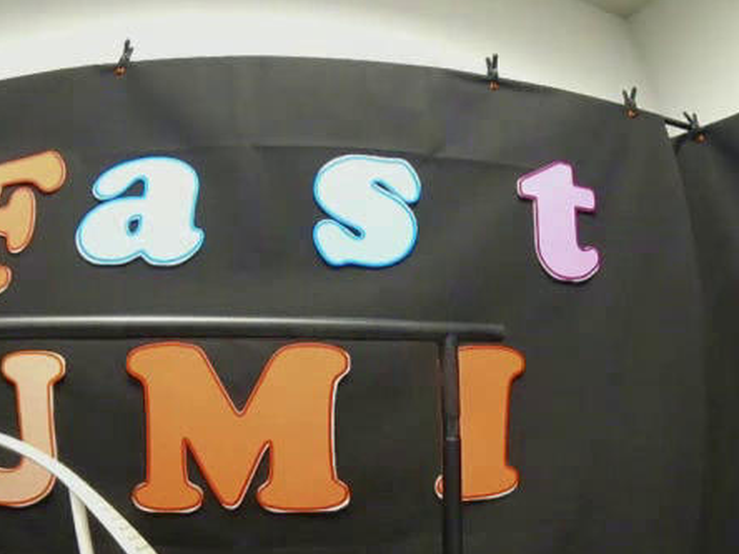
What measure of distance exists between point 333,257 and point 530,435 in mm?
537

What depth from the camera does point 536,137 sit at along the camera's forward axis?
46.57 inches

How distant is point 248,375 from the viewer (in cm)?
88.3

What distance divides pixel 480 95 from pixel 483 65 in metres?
0.236

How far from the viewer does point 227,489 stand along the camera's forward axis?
0.807 m

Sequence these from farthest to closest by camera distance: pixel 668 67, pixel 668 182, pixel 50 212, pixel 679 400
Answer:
pixel 668 67, pixel 668 182, pixel 679 400, pixel 50 212

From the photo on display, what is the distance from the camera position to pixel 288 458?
0.847 meters

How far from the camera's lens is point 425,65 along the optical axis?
1213mm

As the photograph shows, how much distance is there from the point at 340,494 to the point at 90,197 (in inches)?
31.67

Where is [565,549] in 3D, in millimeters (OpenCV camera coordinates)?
(407, 609, 887)

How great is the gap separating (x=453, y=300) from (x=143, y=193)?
641mm

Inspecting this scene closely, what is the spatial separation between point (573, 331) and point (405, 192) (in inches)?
18.41

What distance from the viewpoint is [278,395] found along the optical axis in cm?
87.7

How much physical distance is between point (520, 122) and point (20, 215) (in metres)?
1.113

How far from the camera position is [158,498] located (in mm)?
778

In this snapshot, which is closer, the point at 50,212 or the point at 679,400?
the point at 50,212

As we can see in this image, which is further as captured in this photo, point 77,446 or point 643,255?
point 643,255

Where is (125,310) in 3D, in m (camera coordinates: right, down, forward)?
(-0.435, 0.051, 0.878)

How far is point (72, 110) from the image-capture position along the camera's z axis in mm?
990

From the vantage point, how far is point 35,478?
74.2cm

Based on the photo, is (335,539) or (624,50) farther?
(624,50)

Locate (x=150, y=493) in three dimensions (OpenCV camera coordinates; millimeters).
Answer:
(-380, 402, 777)

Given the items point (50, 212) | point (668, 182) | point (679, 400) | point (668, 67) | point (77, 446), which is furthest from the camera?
point (668, 67)
